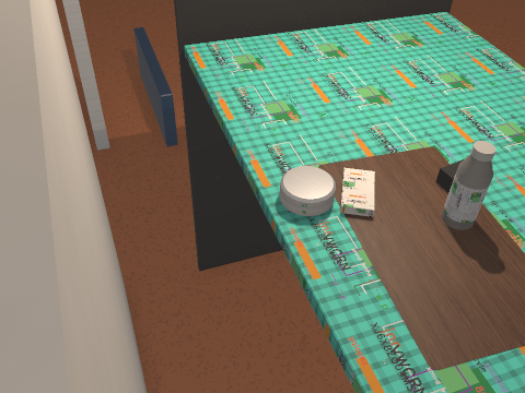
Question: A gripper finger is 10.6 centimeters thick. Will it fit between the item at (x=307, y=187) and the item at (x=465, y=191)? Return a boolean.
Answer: True

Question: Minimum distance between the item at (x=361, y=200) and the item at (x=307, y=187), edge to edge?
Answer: Approximately 1.1 centimeters.

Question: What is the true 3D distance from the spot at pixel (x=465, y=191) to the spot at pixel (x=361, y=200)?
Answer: Approximately 15.1 centimeters.

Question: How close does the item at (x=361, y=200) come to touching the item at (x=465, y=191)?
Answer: Approximately 10.5 centimeters.

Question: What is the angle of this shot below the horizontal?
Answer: Approximately 43°.

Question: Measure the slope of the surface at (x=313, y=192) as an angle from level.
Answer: Approximately 0°.

